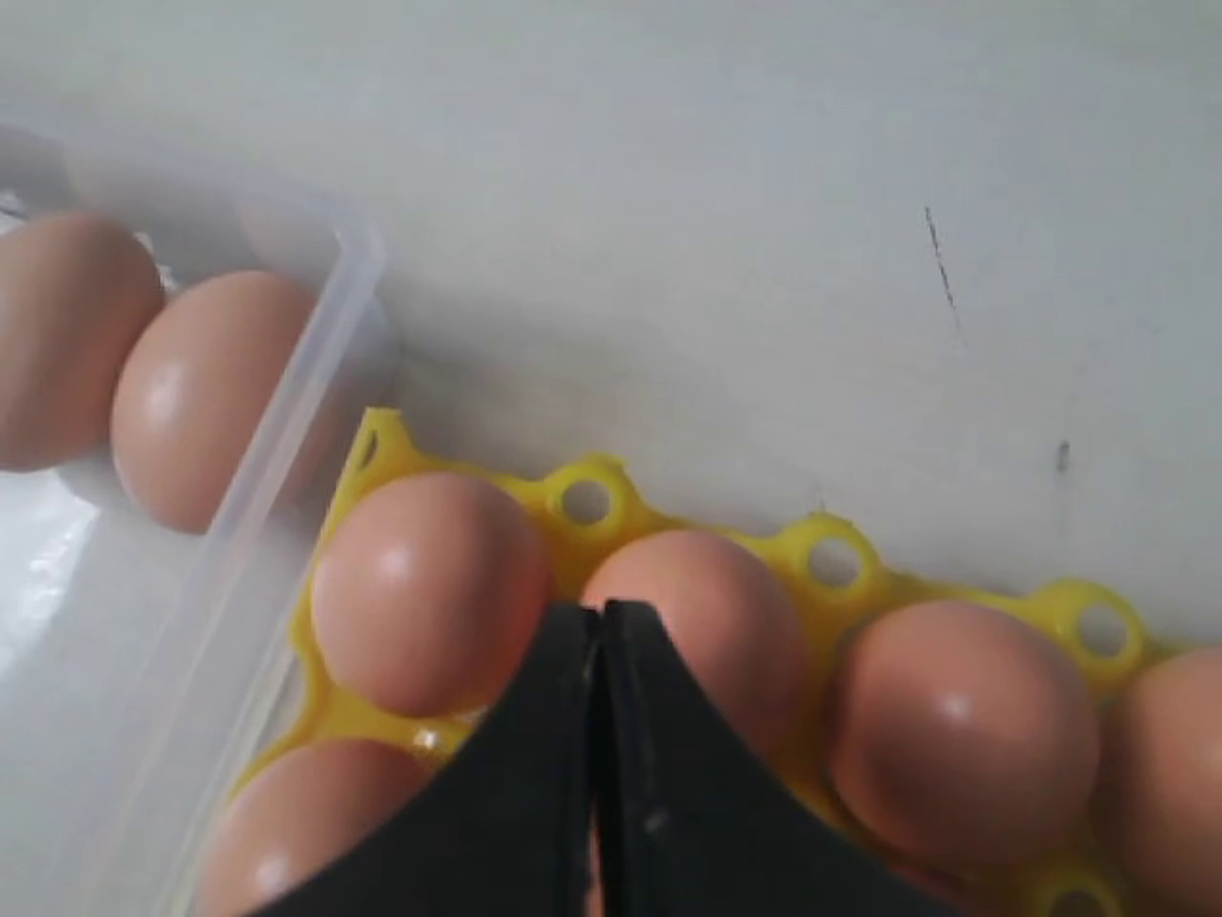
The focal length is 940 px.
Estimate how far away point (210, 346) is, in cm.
18.8
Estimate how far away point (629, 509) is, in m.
0.177
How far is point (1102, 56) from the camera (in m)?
0.255
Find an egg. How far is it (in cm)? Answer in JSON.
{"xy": [83, 291], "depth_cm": 19.8}
